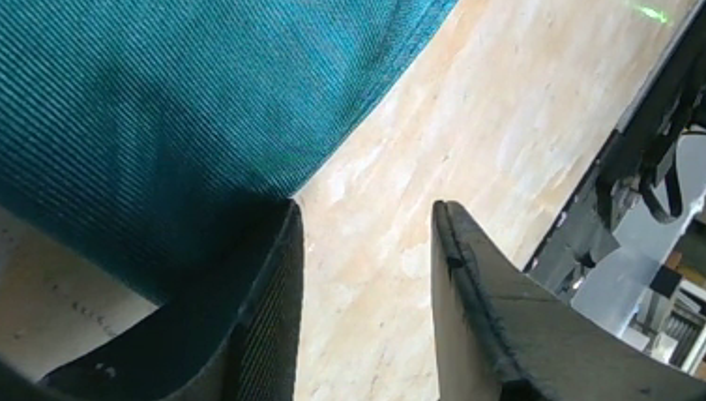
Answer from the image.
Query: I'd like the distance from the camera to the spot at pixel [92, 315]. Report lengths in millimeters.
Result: 122 mm
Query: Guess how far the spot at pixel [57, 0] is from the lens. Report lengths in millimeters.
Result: 82 mm
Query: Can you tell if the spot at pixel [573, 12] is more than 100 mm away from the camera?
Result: yes
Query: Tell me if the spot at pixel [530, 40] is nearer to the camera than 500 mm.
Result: yes
